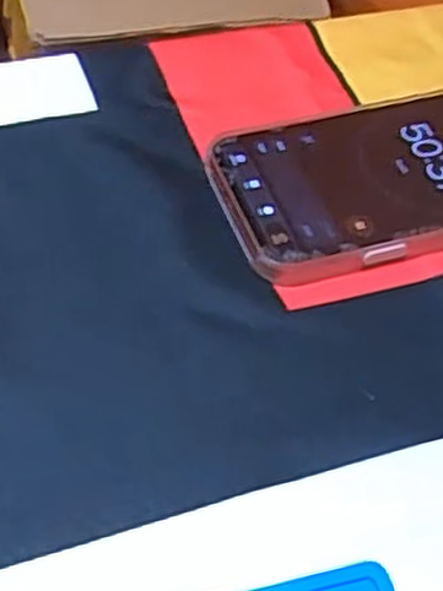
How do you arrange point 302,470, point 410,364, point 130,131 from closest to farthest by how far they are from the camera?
point 302,470 < point 410,364 < point 130,131

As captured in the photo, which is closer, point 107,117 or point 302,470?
point 302,470

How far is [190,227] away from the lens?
36.4 centimetres

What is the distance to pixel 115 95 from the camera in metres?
0.415

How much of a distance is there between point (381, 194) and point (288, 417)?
114mm

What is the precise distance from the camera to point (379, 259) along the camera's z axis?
36.1 cm

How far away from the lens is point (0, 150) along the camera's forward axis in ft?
1.265

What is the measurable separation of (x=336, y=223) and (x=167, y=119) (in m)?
0.100

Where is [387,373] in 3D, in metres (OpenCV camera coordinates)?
(0.064, 0.030, 0.336)

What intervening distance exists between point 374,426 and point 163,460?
7.9 centimetres

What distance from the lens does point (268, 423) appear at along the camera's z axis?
0.315 m

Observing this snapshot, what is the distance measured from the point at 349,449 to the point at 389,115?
172 millimetres

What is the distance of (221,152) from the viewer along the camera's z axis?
1.257 ft

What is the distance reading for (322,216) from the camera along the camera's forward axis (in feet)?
1.203

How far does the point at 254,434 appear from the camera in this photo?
311 mm

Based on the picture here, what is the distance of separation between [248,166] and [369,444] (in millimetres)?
135

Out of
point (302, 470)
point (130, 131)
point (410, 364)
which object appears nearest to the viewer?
point (302, 470)

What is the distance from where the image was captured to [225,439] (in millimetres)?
307

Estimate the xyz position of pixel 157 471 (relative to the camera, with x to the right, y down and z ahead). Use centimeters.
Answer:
(-2.2, 6.1, 29.7)

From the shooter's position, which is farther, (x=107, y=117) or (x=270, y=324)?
(x=107, y=117)

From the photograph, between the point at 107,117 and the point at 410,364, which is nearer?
the point at 410,364

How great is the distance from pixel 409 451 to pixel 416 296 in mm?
75

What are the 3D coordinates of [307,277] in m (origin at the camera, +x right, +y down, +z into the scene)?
(0.034, -0.007, 0.352)
